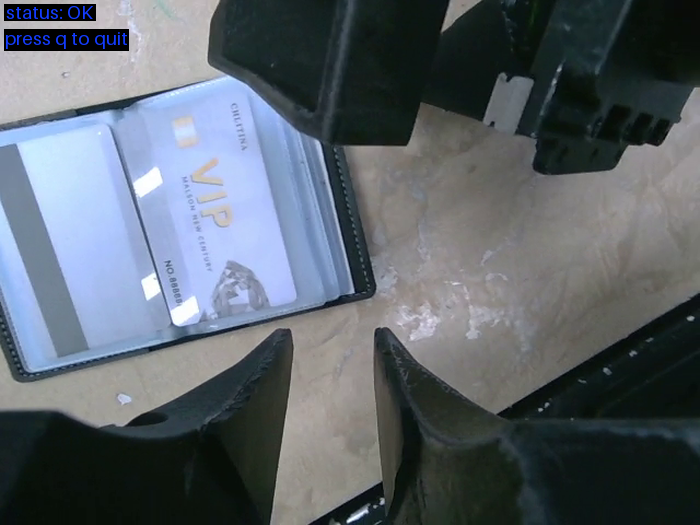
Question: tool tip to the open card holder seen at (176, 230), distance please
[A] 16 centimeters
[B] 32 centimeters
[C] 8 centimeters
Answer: [C] 8 centimeters

